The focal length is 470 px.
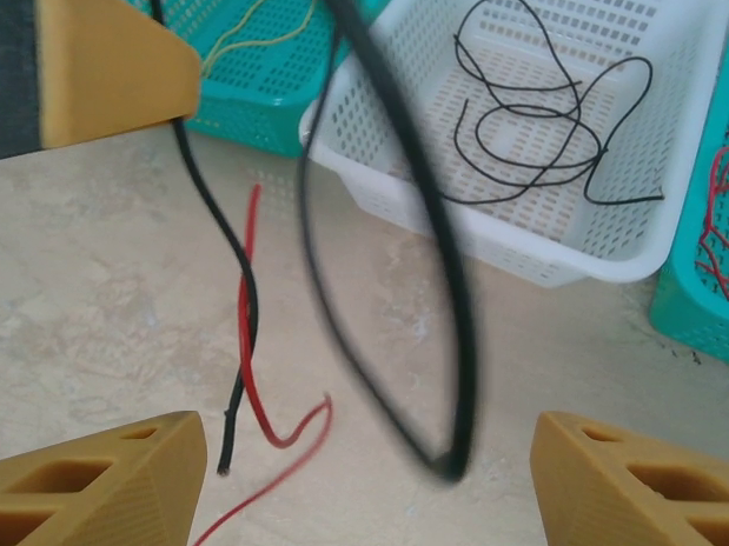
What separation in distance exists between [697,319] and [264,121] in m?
0.355

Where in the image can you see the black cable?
(445,328)

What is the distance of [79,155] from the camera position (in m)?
0.465

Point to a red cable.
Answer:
(244, 328)

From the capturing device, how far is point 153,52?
0.343 feet

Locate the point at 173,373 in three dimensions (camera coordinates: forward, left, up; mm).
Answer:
(363, 149, -79)

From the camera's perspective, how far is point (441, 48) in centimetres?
49.2

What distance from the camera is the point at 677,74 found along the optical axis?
398mm

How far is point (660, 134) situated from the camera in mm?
366

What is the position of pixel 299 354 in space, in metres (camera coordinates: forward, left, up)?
(0.368, 0.051, -0.065)

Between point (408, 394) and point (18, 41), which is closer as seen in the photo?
point (18, 41)

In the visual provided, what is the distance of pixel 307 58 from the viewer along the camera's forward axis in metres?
0.517

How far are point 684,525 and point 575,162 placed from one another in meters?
0.442

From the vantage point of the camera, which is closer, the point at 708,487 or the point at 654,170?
the point at 708,487

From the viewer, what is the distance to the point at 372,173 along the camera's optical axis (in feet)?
1.036

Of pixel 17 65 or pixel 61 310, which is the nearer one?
pixel 17 65

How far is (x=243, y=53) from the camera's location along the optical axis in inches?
20.60

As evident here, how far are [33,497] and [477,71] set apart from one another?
1.750 ft

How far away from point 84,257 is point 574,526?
0.443m
